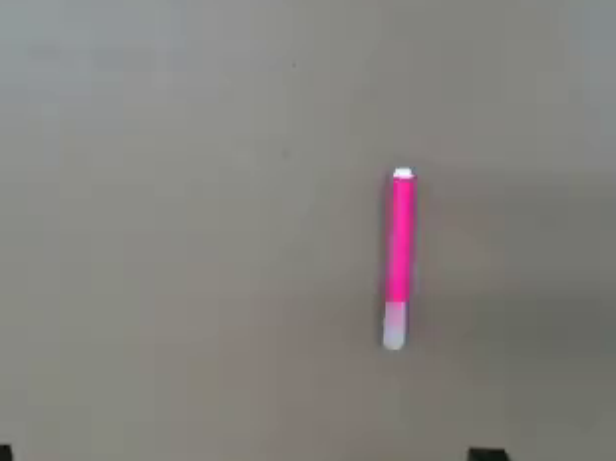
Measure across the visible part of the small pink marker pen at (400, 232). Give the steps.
Real size ≈ 13.2 cm
Edges: (395, 349), (403, 168)
Apparent size = √((403 - 395)² + (349 - 168)²) = 181 px
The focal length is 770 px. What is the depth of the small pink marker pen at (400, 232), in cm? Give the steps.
Distance from the camera = focal length · real size / apparent size = 770 · 13.2 / 181 = 56.2 cm
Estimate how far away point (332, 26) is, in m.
0.547
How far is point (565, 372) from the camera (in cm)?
57.4
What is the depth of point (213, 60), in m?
0.553
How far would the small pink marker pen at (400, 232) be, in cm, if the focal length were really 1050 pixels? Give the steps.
Distance from the camera = focal length · real size / apparent size = 1050 · 13.2 / 181 = 76.6 cm
